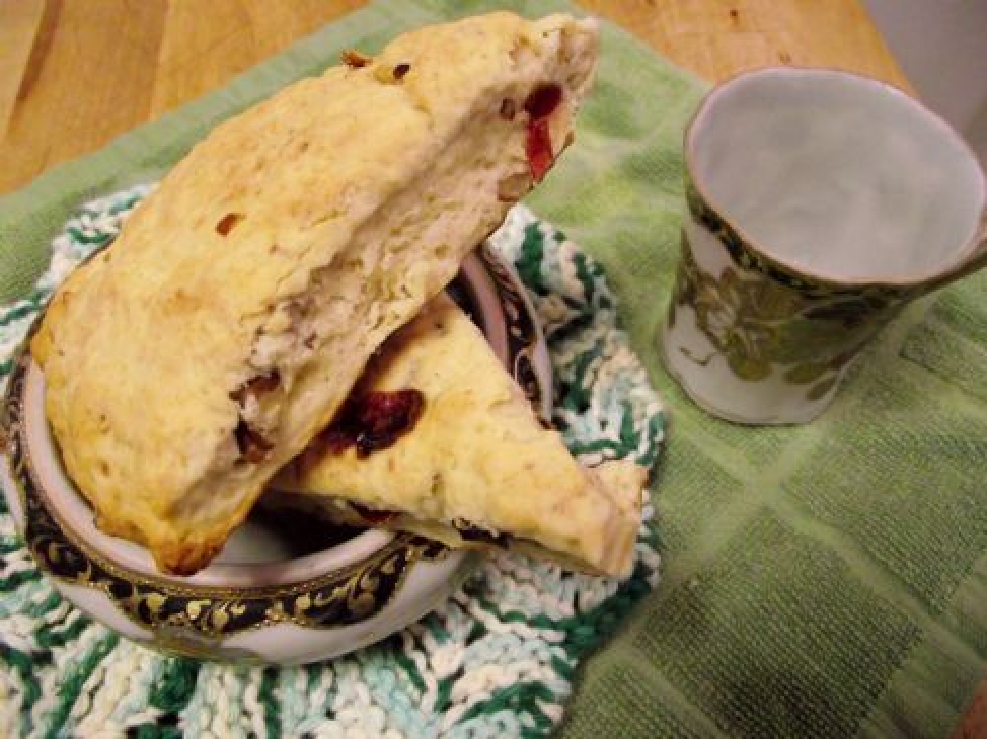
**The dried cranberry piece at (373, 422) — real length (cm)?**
2.0 cm

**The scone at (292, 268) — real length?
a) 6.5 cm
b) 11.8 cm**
b

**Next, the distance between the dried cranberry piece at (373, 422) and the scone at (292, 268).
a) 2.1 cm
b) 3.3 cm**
b

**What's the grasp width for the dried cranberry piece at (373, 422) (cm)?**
1.1 cm

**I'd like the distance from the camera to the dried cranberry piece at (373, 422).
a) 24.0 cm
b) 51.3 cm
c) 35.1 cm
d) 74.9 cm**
a

